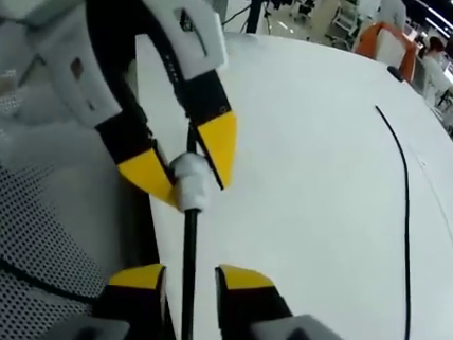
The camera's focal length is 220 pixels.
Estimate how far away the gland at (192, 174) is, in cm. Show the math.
Actual size ≈ 3.3 cm
Opposite edges: (189, 153), (199, 211)
Size in the image = √((199 - 189)² + (211 - 153)²) = 59 px
Depth = focal length · actual size / size in the image = 220 · 3.3 / 59 = 12.3 cm
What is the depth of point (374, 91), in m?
0.45
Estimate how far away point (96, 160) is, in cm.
25.0
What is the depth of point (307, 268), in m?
0.20
